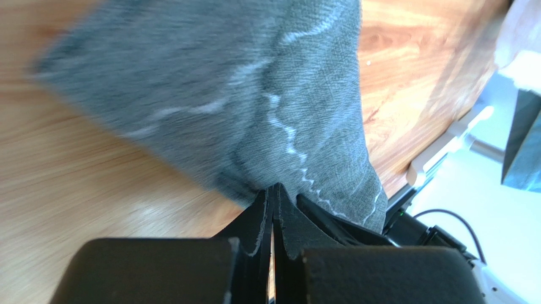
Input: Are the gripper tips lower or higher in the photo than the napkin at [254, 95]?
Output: lower
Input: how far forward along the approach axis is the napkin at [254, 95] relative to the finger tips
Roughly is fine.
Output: 1 centimeter
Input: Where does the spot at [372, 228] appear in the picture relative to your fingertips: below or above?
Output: below
